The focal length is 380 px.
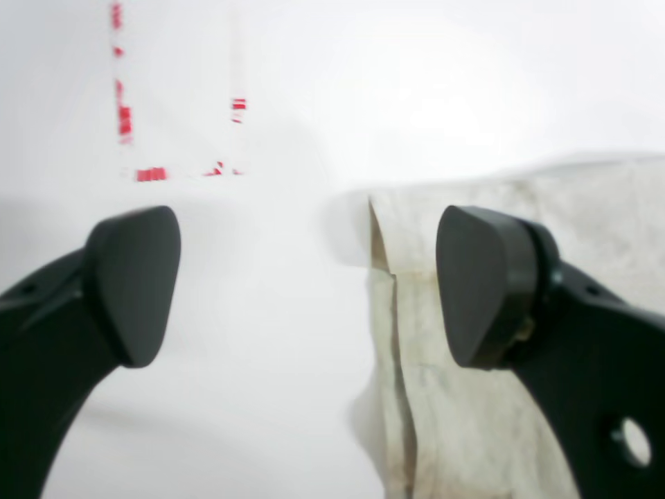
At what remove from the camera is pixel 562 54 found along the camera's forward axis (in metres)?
0.180

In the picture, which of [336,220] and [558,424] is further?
[336,220]

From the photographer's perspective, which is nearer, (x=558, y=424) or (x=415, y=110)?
(x=558, y=424)

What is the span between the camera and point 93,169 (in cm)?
23.4

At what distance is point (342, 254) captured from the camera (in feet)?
0.667

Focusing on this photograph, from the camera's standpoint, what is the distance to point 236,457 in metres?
0.215

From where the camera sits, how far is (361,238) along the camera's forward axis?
201 mm

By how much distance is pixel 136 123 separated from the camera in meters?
0.228

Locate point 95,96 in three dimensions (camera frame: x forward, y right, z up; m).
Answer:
(0.234, -0.151, 0.097)

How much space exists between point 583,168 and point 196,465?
26.2cm

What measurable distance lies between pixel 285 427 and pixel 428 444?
7.8cm

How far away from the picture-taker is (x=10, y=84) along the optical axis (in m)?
0.247

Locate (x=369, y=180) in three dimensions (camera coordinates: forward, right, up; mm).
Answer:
(199, 19, 36)

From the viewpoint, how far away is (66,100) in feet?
0.782

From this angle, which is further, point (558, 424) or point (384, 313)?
point (384, 313)

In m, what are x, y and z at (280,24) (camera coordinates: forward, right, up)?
(0.206, -0.028, 0.123)

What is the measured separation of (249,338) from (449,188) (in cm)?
13.6

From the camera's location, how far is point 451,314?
92mm

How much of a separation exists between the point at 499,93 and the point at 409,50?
0.049 metres

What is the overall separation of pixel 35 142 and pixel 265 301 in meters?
0.193

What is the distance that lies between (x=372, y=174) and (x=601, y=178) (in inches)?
4.16
